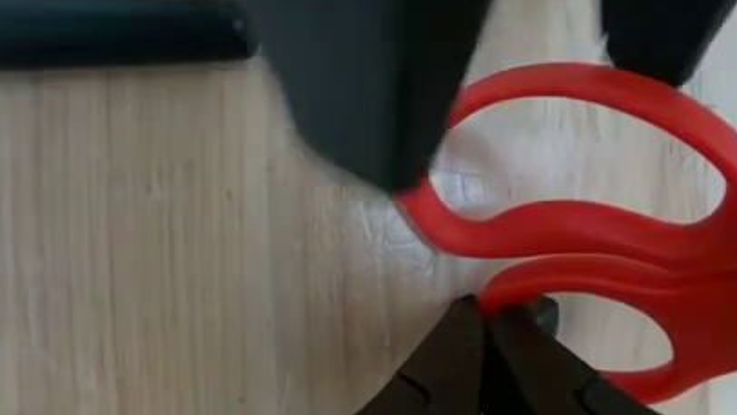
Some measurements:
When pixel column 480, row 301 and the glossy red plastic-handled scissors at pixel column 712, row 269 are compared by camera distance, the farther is pixel column 480, row 301.
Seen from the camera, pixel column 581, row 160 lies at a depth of 10 cm.
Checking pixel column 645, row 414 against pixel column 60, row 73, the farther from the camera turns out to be pixel column 60, row 73.
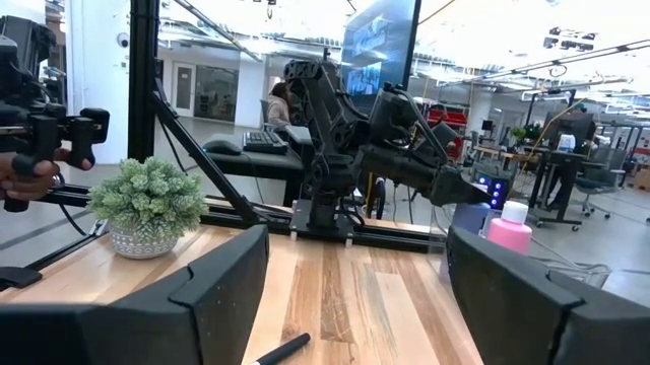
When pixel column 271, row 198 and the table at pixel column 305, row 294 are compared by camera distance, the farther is pixel column 271, row 198.
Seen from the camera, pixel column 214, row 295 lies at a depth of 7 cm.
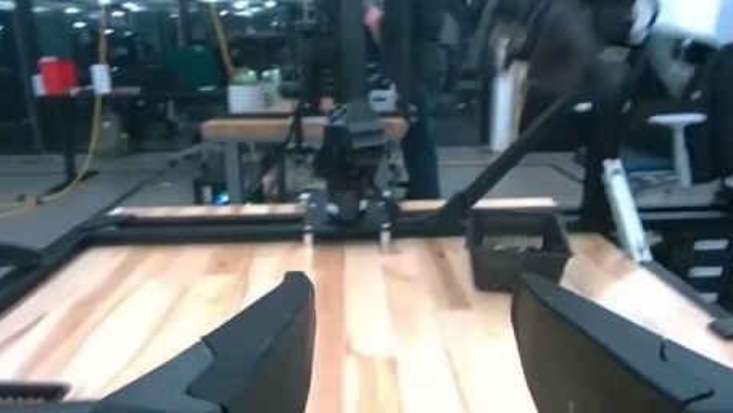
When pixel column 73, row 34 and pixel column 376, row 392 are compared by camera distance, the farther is pixel column 73, row 34.
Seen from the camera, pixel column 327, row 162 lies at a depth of 73 cm.
